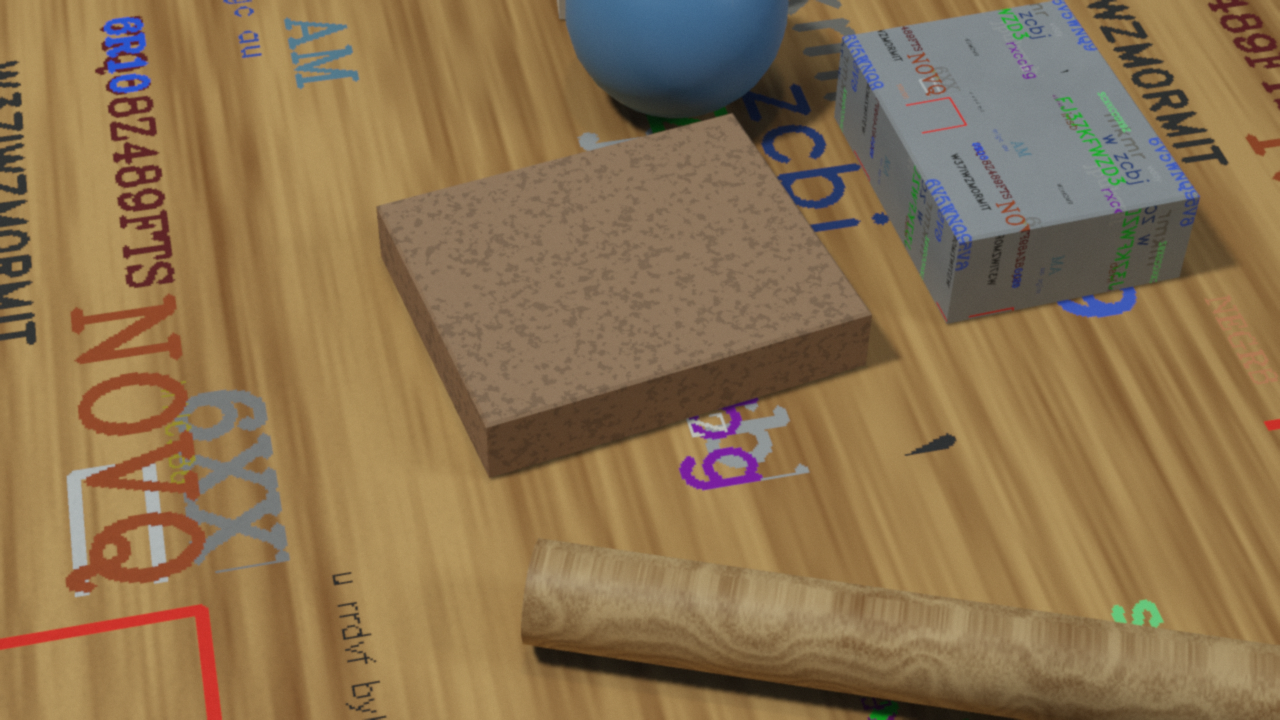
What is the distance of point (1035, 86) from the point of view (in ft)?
1.998

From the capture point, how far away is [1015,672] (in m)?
0.482

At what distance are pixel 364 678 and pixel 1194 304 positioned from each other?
9.71 inches

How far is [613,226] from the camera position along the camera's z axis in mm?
583

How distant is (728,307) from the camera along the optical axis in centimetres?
56.2

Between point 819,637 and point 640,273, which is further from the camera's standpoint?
point 640,273

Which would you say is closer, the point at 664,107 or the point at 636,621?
the point at 636,621

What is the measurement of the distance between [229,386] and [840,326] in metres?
0.158

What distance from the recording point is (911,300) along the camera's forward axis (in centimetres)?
59.3

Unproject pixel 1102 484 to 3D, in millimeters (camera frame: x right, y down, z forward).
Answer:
(115, 31, 549)

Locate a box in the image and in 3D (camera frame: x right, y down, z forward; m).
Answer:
(1012,160), at (0.099, -0.053, 0.587)

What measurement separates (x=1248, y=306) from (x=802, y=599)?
0.583 ft

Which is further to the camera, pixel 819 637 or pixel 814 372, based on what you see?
pixel 814 372

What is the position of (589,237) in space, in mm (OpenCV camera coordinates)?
(-13, -32, 580)

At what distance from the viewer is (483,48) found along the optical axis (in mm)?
667

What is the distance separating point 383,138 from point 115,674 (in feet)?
0.642

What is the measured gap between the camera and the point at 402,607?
51.9cm

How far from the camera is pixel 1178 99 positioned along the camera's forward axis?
65.5 centimetres
